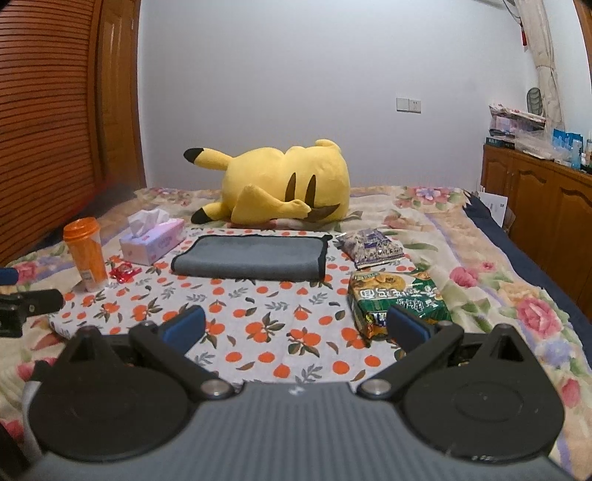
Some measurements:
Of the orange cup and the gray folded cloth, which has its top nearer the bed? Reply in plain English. The one that's less tall is the gray folded cloth.
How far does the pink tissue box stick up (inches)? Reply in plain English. The pink tissue box rises 2.2 in from the bed.
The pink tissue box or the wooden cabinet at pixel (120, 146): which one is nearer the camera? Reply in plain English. When the pink tissue box and the wooden cabinet at pixel (120, 146) are compared by distance to the camera, the closer is the pink tissue box.
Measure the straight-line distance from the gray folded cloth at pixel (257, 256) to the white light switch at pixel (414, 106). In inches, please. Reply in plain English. The Euclidean distance from the gray folded cloth at pixel (257, 256) to the white light switch at pixel (414, 106) measures 64.0 in.
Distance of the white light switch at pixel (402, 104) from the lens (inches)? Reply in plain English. Looking through the camera, the white light switch at pixel (402, 104) is about 61.6 in away.
